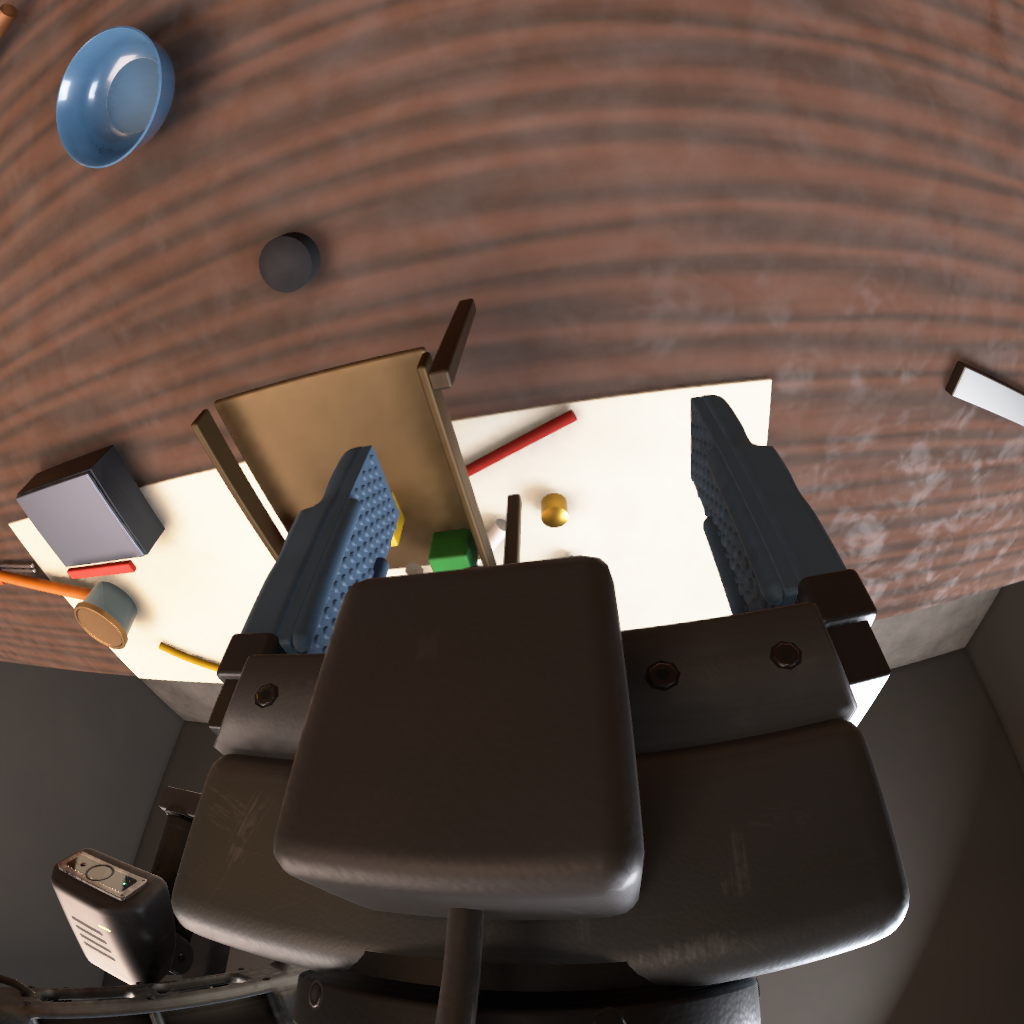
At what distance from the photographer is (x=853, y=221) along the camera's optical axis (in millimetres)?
299

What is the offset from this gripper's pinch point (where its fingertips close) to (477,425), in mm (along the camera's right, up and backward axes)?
(-35, 55, -272)

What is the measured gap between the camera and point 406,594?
56 mm

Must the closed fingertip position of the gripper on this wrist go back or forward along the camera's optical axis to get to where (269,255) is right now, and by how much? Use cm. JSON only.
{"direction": "forward", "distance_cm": 15.9}

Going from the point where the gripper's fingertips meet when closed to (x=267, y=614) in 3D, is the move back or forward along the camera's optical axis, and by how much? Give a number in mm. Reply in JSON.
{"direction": "back", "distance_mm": 54}

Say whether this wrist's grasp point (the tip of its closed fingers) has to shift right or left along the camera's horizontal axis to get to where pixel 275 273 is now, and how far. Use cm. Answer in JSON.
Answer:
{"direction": "left", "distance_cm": 17.7}

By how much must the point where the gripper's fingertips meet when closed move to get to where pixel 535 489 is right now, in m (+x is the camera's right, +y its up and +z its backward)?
(0.014, 0.004, -0.311)

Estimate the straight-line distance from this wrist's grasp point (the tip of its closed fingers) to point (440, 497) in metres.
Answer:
0.176

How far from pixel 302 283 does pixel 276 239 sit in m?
0.040

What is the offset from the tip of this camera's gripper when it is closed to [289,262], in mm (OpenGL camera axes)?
(-165, 161, -163)

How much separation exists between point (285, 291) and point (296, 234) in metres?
0.044

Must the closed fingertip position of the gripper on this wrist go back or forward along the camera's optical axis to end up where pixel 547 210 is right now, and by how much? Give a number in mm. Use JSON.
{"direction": "forward", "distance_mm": 163}

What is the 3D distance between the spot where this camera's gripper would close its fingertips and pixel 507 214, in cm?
25.2

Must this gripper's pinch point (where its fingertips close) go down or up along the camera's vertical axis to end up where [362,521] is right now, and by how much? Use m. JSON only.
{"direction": "down", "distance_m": 0.019}

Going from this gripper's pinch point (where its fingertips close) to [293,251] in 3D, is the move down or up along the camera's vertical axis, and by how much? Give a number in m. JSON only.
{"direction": "up", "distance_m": 0.168}

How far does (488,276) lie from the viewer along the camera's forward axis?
35.3cm

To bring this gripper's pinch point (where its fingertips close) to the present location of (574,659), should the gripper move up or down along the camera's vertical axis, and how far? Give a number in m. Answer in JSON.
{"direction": "down", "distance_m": 0.030}

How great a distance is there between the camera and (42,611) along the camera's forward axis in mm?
677

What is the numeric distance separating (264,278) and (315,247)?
0.044m

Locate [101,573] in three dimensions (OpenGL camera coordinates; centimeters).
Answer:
(-48.4, -7.2, -48.3)
